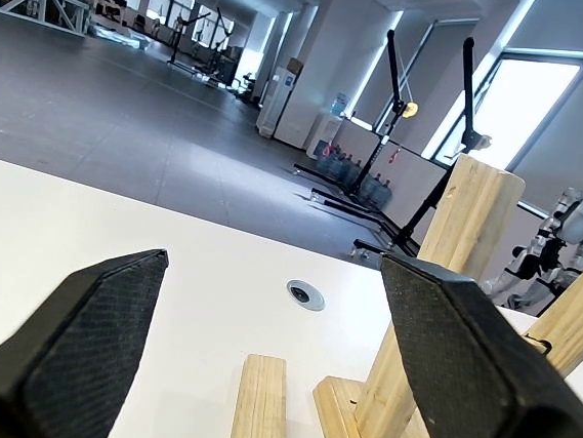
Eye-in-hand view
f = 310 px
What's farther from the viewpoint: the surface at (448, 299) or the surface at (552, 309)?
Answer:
The surface at (552, 309)
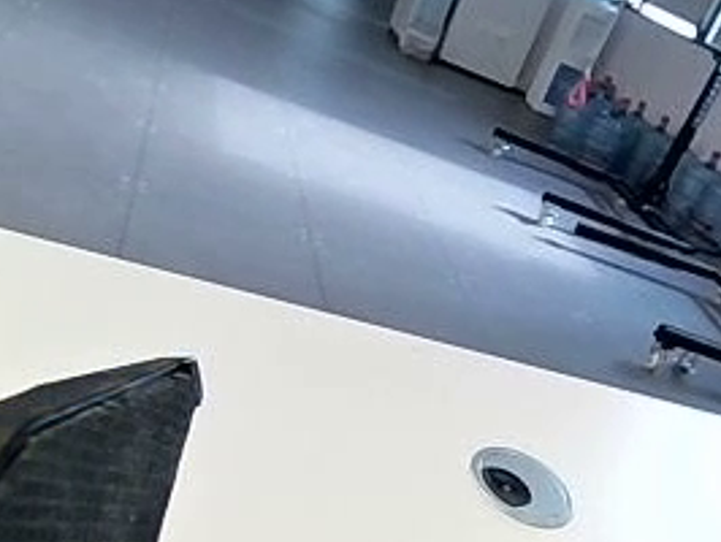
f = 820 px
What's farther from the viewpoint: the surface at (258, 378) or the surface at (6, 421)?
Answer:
The surface at (258, 378)
